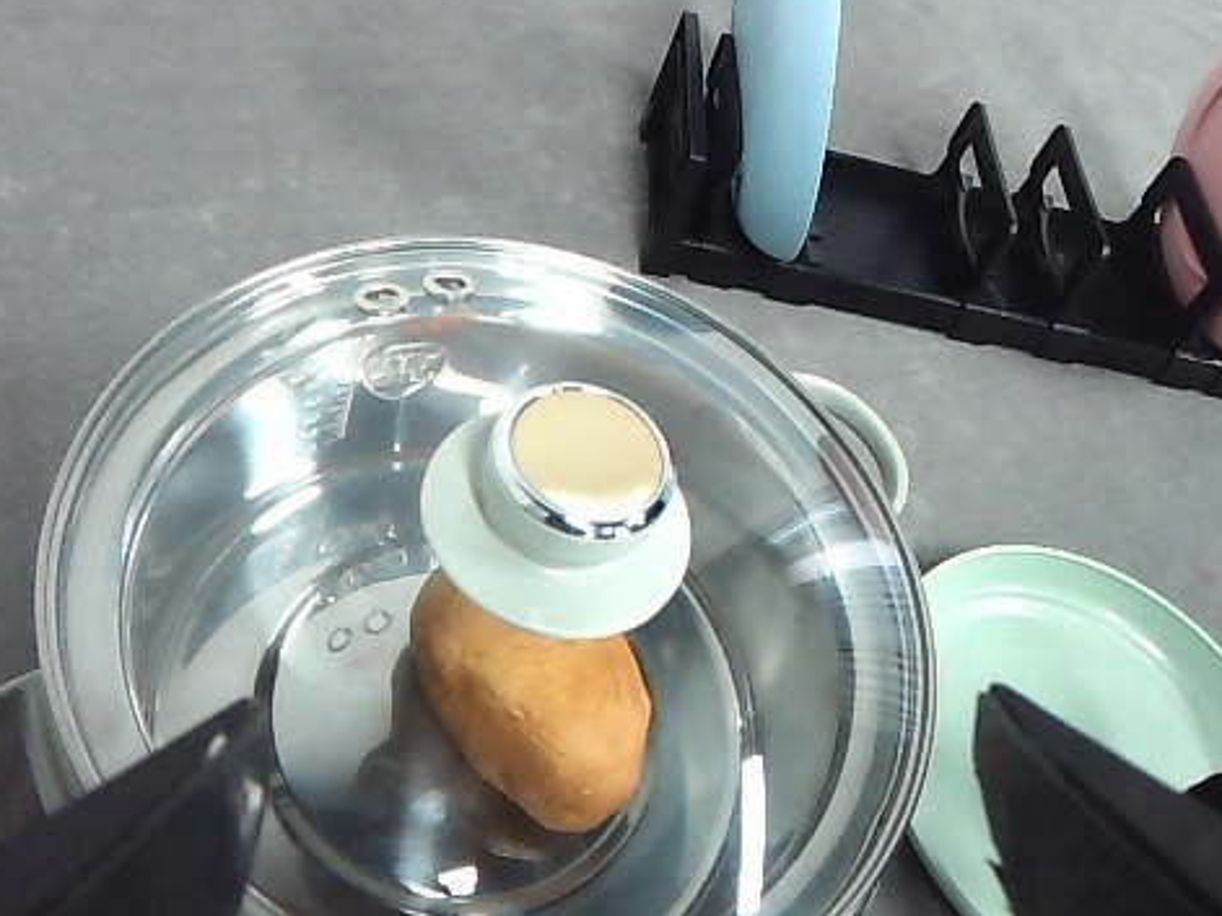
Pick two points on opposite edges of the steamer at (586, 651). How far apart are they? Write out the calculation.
Real size ≈ 24.1 cm
Edges: (40, 651), (930, 651)
Apparent size = 930 - 40 = 890 px
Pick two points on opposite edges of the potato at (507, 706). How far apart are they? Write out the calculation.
Real size ≈ 7.8 cm
Edges: (416, 676), (645, 751)
Apparent size = sqrt((645 - 416)^2 + (751 - 676)^2) = 241 px
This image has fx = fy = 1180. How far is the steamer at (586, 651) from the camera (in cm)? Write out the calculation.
Depth = focal length * real size / apparent size = 1180 * 24.1 / 890 = 32.0 cm
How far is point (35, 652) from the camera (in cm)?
41.6
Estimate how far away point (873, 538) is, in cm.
38.0
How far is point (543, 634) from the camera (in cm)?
28.7
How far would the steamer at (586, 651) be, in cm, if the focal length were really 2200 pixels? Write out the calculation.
Depth = focal length * real size / apparent size = 2200 * 24.1 / 890 = 59.6 cm
